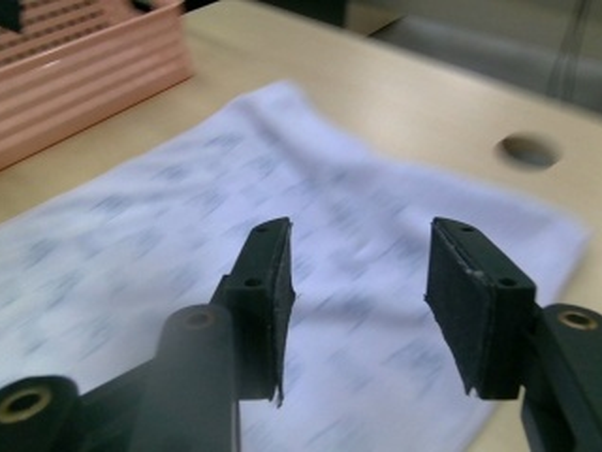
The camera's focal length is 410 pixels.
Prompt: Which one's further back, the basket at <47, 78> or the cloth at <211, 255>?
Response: basket

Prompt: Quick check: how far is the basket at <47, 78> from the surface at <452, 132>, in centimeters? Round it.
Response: 38

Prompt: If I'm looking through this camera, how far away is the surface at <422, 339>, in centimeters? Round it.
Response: 24

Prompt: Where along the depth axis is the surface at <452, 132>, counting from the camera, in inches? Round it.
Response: 15

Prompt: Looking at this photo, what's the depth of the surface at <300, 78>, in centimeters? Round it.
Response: 47

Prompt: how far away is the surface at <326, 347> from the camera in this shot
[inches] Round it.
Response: 10

